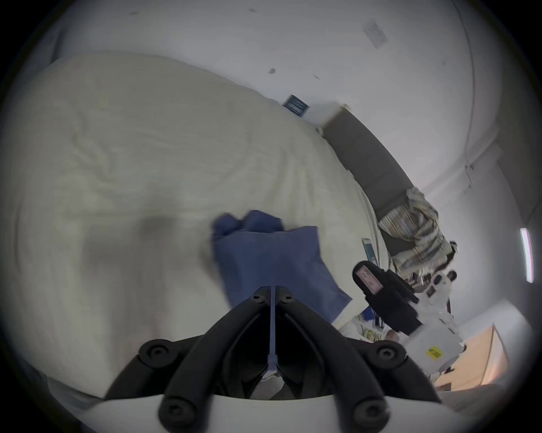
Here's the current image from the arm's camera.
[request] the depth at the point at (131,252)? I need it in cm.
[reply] 13.8 centimeters
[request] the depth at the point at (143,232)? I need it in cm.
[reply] 15.8 centimeters
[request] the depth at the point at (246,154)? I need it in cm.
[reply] 36.0 centimeters
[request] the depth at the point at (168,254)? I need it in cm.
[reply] 16.9 centimeters
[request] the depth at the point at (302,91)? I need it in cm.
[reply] 89.1 centimeters
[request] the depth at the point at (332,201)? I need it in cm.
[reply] 52.9 centimeters
